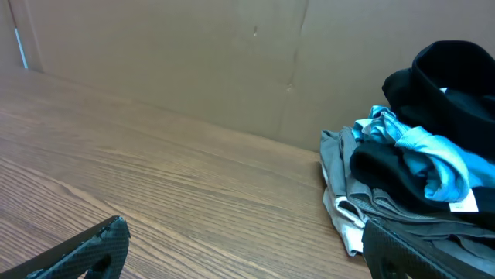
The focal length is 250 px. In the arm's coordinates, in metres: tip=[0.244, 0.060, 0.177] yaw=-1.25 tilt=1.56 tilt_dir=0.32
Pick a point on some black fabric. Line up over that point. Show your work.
Black fabric: at (452, 65)
Where the gripper would land: below the picture
Offset right in the picture ≈ 0.269 m
Offset up in the picture ≈ 0.273 m
Picture right, in the arm's axes = (cos(yaw), sin(yaw)) = (cos(-1.25), sin(-1.25)) = (0.315, -0.949)
Picture up, in the arm's axes = (-sin(yaw), cos(yaw)) = (0.949, 0.315)
Move = offset right × picture right + offset up × picture up = 0.269 × (0.315, -0.949) + 0.273 × (0.949, 0.315) = (0.344, -0.169) m
Target = tip + move = (0.244, 0.060) + (0.344, -0.169) = (0.588, -0.109) m
Distance to move = √(0.344² + (-0.169)²) = 0.383 m
Lined up before the move (within 0.02 m)? 0.383 ≥ 0.02, so no
